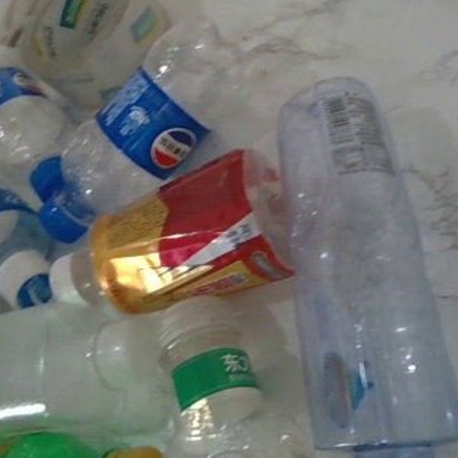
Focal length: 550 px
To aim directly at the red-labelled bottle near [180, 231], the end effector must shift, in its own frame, down.
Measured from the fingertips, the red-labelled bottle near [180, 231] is 15.7 centimeters away.
